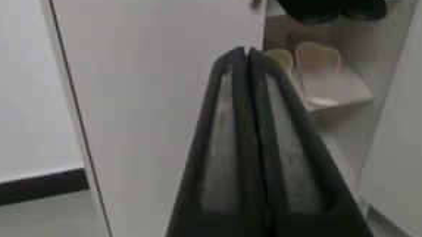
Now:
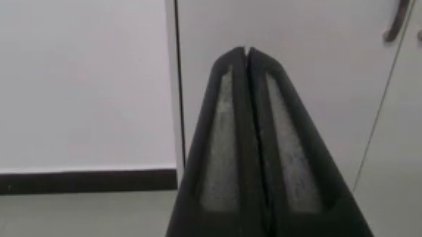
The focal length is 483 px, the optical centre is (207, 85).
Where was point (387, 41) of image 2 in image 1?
[253, 9]
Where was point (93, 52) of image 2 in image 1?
out of view
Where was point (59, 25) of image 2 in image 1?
out of view
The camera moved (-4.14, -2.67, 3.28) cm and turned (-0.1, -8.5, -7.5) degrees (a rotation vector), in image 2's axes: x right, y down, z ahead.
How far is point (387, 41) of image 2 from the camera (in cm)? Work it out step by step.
In image 1: (253, 9)
Lens distortion: small
With the camera's turn undone = (253, 9) rotated by (0.1, 8.5, 7.5) degrees = (337, 18)
Shift in x = 337 - 387 = -50 px
Pixels from centre = 337 - 207 = 130 px
Depth = (focal length × move right - pixels from centre × move ahead) / shift = (483 × (-4.14) - 130 × 3.28) / (-50) = (-1999.62 - 426.4) / (-50) = -2426.02 / (-50) = 48.5 cm
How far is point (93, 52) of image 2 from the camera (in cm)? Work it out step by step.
In image 1: out of view, so can't triangulate
Estimated depth ≈ 79.5 cm
